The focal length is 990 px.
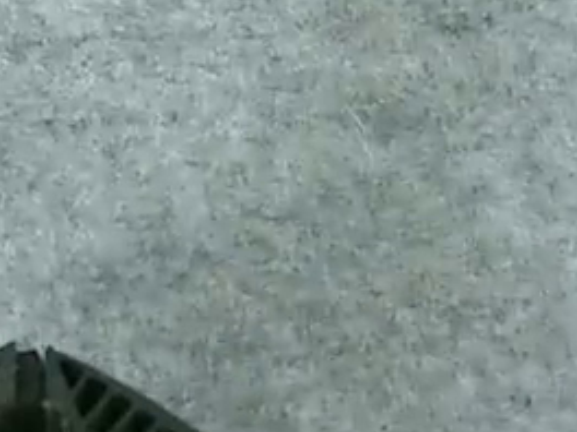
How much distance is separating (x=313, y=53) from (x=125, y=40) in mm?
39

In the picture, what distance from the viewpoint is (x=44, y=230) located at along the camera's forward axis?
0.607 feet

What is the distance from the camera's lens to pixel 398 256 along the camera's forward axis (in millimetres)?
196

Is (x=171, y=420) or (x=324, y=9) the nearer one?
(x=171, y=420)

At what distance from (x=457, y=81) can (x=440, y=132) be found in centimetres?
1.2

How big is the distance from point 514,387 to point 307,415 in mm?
39

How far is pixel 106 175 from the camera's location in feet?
0.628

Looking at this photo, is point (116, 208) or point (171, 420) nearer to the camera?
point (171, 420)

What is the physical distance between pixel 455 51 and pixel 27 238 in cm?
9.7

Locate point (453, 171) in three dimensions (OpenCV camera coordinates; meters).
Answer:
(0.032, -0.009, 0.205)

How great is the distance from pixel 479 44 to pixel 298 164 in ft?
0.157

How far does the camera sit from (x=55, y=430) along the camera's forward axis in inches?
4.64

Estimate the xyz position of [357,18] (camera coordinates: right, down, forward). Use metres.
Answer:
(0.014, -0.041, 0.214)

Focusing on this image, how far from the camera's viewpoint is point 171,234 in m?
0.190

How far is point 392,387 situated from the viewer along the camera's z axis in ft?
0.612

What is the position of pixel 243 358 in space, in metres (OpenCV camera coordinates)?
(-0.008, 0.026, 0.184)

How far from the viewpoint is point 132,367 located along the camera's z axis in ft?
0.587

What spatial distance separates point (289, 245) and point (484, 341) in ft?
0.130

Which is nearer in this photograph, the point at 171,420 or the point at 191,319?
the point at 171,420

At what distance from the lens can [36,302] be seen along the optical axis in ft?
0.589

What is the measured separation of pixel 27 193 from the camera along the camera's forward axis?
18.7cm
